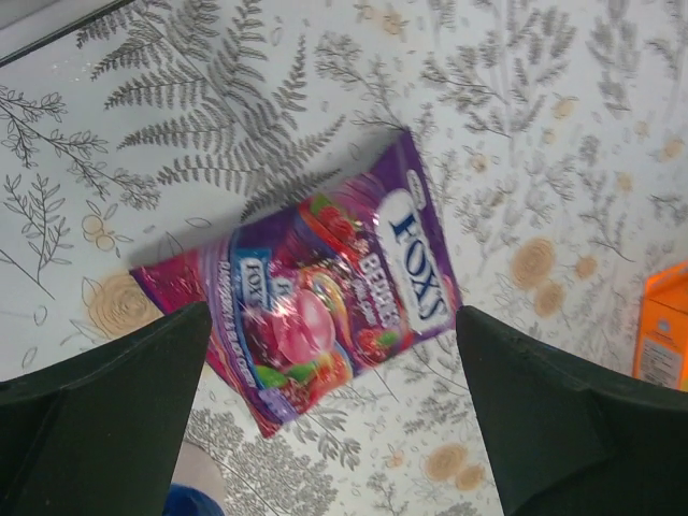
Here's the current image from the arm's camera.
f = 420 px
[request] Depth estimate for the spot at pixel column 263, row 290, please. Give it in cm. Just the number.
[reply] 21.3
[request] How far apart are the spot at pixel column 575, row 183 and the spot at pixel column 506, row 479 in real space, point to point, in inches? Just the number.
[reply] 9.9
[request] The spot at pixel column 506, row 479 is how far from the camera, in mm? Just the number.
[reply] 105
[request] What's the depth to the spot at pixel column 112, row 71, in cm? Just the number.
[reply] 18.4
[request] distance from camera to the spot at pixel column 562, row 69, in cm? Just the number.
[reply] 25.8
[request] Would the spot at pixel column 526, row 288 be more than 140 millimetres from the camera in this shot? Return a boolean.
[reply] True
